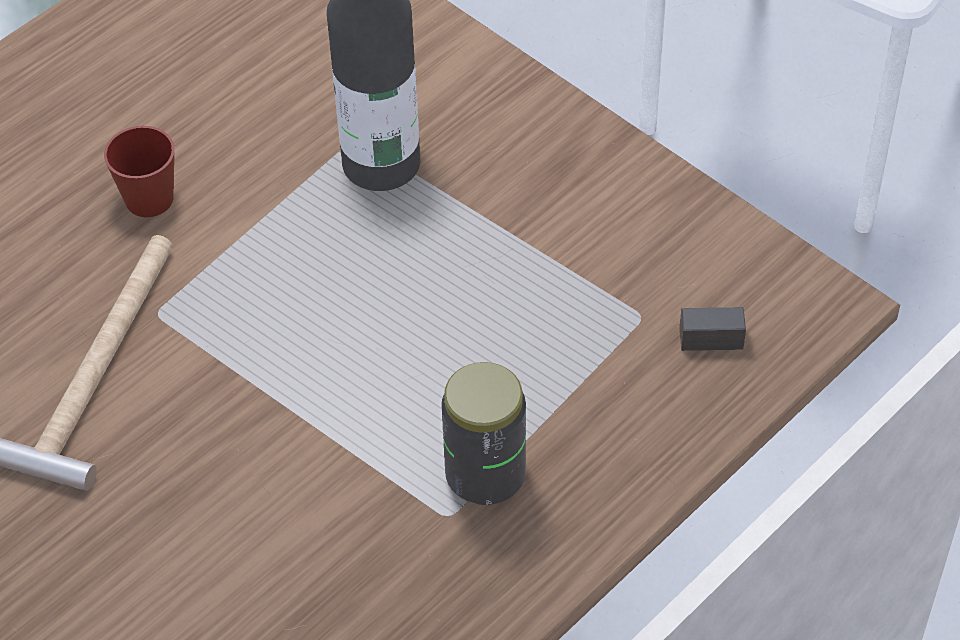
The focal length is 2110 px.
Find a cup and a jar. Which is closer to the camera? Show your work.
Cup: pixel (142, 169), depth ≈ 233.3 cm
Jar: pixel (484, 433), depth ≈ 198.5 cm
Comparison: 198.5 < 233.3
Closer to the camera: jar
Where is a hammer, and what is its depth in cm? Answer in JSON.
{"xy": [86, 383], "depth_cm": 215.3}
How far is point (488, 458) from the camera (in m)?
2.01
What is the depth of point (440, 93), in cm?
242.4
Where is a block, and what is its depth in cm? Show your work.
Position in the image: (712, 328)
Edges: (679, 329), (745, 328)
Size in pixels = √((745 − 679)² + (329 − 328)²) = 66 px
True size ≈ 6.8 cm
Distance = focal length × true size ÷ size in pixels = 2110 × 6.8 ÷ 66 = 217.4 cm
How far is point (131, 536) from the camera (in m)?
2.07
